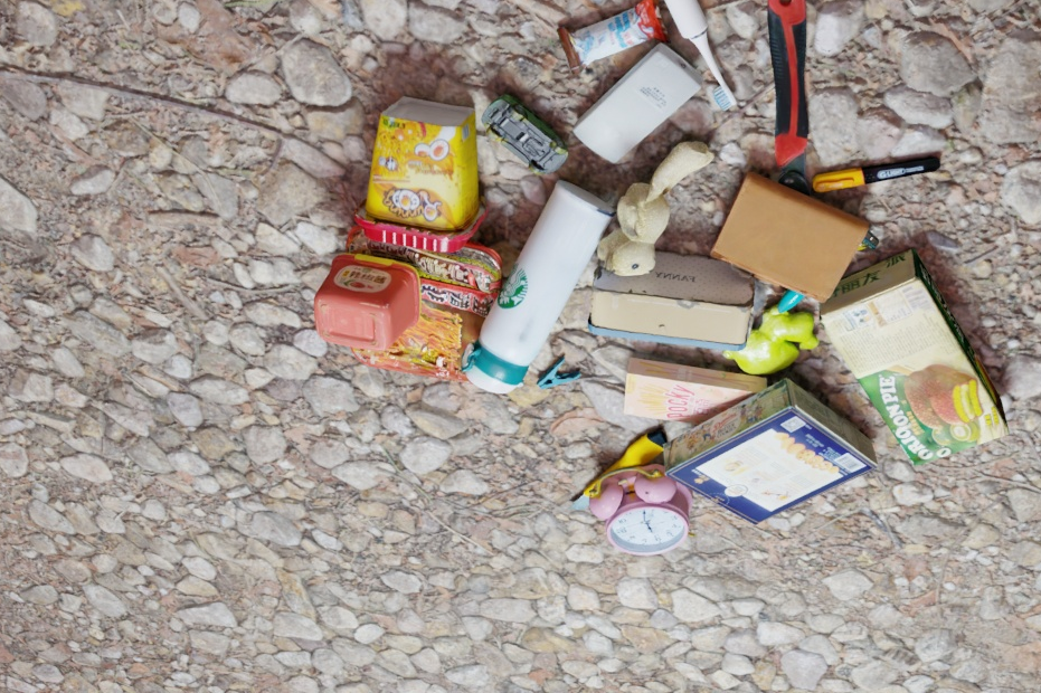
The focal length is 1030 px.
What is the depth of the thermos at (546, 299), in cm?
104.2
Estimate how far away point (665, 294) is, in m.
1.037
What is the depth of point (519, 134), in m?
0.983
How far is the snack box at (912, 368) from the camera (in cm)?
110.2
